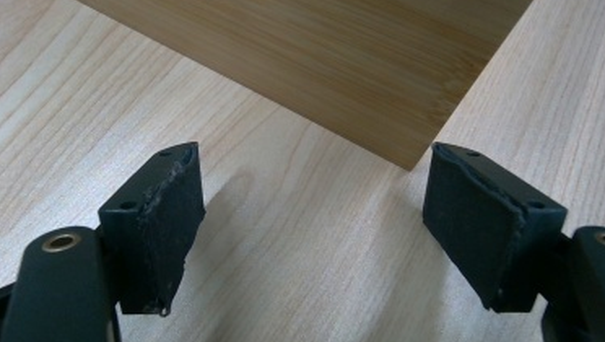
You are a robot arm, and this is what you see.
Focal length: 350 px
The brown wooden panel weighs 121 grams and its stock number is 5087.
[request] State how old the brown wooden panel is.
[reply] I can't tell its age from the photo.
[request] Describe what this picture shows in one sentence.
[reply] Two black gripper fingers are held apart over a pale wood-grain table, with the corner of a darker brown wooden panel at the top.
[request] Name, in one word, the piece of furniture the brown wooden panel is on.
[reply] Table
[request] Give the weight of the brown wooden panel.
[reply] 121 grams
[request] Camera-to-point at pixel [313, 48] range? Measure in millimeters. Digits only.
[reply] 92
